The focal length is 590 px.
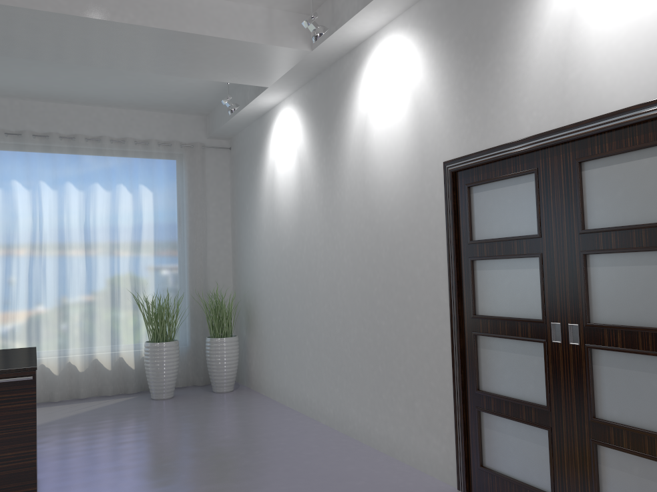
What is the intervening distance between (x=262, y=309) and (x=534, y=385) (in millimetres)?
4091

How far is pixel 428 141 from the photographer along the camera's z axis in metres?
3.93

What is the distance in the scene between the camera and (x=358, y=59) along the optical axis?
188 inches

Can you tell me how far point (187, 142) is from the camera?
769cm

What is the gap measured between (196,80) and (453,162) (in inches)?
145

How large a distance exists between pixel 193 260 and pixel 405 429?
4.19 meters

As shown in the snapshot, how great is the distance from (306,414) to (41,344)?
3.27 metres

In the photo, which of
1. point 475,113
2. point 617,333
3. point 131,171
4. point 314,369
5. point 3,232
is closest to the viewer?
point 617,333

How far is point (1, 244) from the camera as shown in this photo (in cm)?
658

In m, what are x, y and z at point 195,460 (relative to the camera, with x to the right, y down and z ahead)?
(-1.00, 1.61, 4.46)

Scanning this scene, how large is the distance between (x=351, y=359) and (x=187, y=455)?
149cm

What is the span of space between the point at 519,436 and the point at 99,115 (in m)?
6.12

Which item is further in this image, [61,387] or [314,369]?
[61,387]

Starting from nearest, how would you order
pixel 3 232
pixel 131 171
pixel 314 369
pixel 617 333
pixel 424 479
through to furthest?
pixel 617 333, pixel 424 479, pixel 314 369, pixel 3 232, pixel 131 171

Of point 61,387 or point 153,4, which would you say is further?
point 61,387

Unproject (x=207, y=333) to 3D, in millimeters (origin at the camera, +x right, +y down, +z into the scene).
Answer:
(-1553, 1117, 7591)

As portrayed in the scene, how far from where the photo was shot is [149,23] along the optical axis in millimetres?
4280

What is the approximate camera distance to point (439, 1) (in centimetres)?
383

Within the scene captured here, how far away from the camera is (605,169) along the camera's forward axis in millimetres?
2769

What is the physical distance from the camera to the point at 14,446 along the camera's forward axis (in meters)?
3.58

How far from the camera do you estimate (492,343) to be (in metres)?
3.47

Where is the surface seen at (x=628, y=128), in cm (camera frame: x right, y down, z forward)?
(134, -53, 264)

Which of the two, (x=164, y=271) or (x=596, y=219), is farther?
(x=164, y=271)
